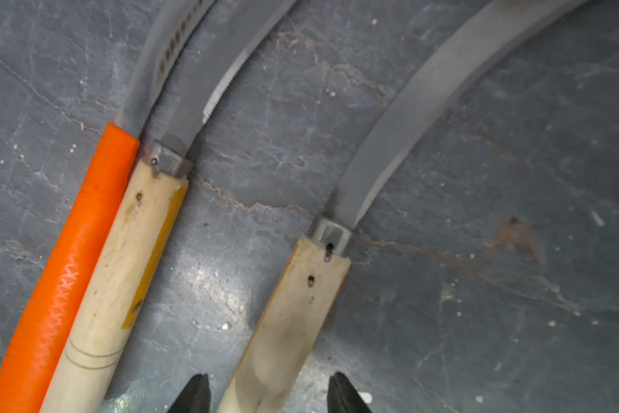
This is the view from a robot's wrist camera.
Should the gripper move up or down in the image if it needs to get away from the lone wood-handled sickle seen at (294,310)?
Down.

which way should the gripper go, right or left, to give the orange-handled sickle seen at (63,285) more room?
Right.

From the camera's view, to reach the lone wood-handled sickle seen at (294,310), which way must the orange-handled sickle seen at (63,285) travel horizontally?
Right.

